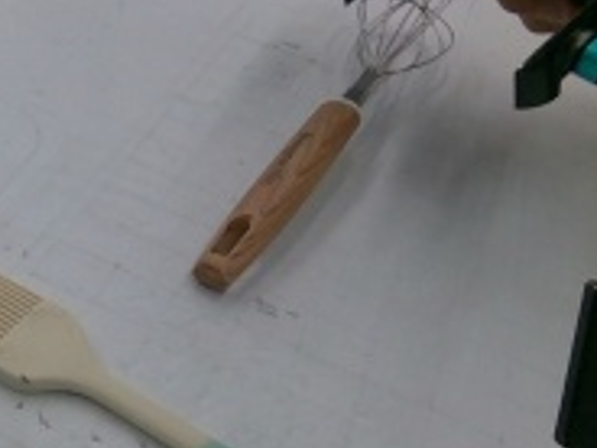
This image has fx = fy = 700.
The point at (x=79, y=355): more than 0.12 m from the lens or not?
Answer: Yep
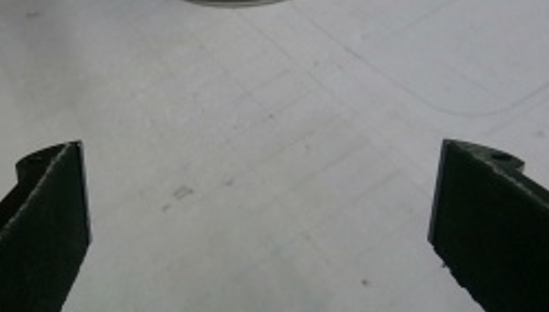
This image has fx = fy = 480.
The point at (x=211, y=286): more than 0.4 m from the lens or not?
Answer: Nope
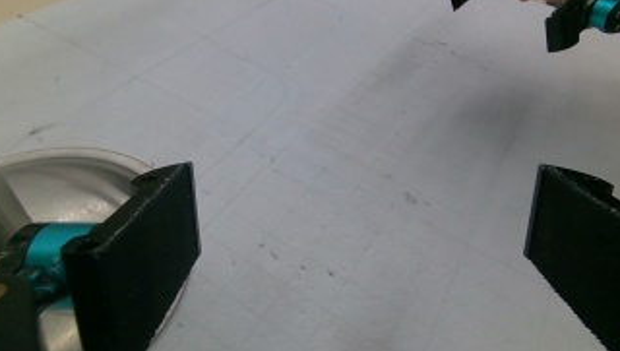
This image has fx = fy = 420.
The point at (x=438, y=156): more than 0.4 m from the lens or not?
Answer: Nope
